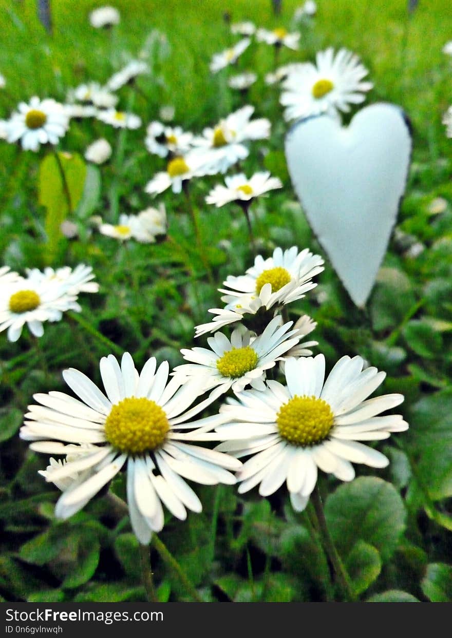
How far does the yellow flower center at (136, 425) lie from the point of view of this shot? 10.5 cm, roughly.
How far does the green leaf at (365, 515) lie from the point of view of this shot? 14.2 cm, roughly.
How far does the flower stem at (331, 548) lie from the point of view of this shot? 11.4 cm, roughly.
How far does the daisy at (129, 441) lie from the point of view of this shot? 10.4 cm, roughly.
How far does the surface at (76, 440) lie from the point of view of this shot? 10.2 cm, roughly.
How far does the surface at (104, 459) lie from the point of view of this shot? 10.3 cm, roughly.
